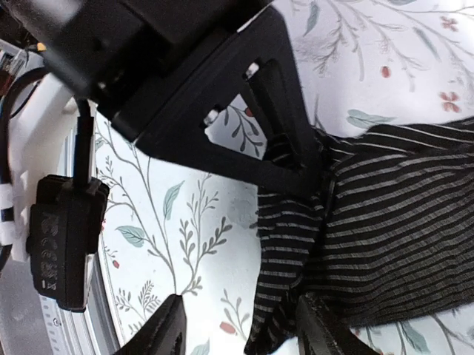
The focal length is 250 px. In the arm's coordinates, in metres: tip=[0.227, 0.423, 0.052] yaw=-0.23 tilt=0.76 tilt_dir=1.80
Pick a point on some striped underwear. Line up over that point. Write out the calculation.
Striped underwear: pixel (381, 243)
Spot straight below the gripper: (255, 295)
Offset right in the picture ≈ 0.059 m
Offset up in the picture ≈ 0.020 m
Picture right, in the arm's axes = (cos(yaw), sin(yaw)) = (cos(-0.23), sin(-0.23)) = (0.974, -0.228)
Picture up, in the arm's axes = (-sin(yaw), cos(yaw)) = (0.228, 0.974)
Move = offset right · picture right + offset up · picture up = 0.059 · (0.974, -0.228) + 0.020 · (0.228, 0.974) = (0.062, 0.006) m
New position = tip + move = (0.227, 0.423) + (0.062, 0.006) = (0.289, 0.429) m
Distance to move = √(0.062² + 0.006²) = 0.062 m
Already lined up (within 0.02 m)? 0.062 ≥ 0.02, so no
